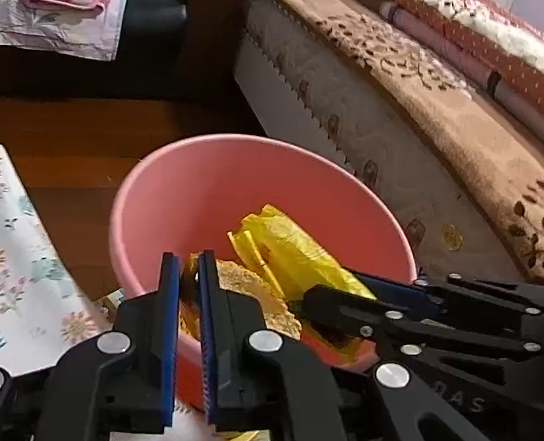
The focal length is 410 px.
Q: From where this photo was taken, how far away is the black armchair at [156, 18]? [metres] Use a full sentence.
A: In this image, the depth of the black armchair at [156, 18] is roughly 1.035 m.
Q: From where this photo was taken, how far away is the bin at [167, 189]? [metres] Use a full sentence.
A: In this image, the depth of the bin at [167, 189] is roughly 0.322 m.
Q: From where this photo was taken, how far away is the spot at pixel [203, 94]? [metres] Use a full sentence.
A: In this image, the depth of the spot at pixel [203, 94] is roughly 1.302 m.
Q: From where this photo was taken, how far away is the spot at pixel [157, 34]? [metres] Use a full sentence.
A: In this image, the depth of the spot at pixel [157, 34] is roughly 1.064 m.
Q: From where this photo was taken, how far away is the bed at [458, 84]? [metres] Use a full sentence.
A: In this image, the depth of the bed at [458, 84] is roughly 0.716 m.
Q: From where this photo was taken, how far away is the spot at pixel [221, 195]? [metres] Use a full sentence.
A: In this image, the depth of the spot at pixel [221, 195] is roughly 0.374 m.
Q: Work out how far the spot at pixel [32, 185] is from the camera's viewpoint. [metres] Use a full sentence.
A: As far as I can tell, the spot at pixel [32, 185] is 0.883 m from the camera.
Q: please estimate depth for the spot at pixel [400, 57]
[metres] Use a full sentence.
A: The spot at pixel [400, 57] lies at roughly 0.749 m from the camera.
